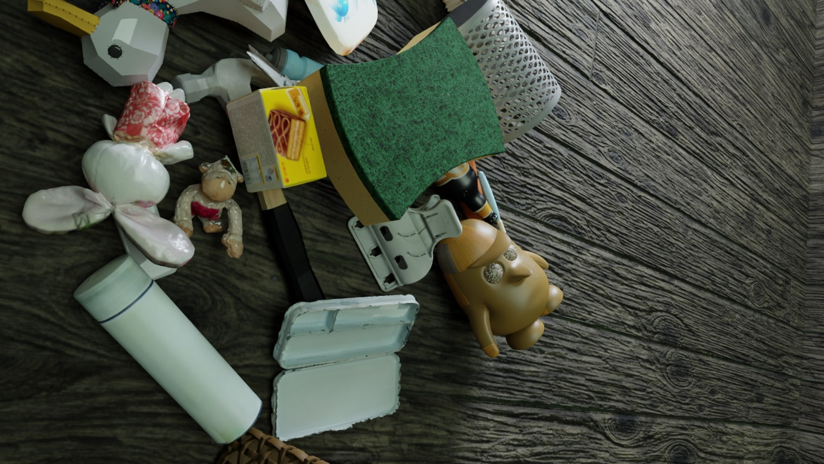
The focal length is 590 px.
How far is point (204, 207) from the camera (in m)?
0.62
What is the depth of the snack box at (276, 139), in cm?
66.6
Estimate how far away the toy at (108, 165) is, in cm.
59.5
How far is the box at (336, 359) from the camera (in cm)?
78.5
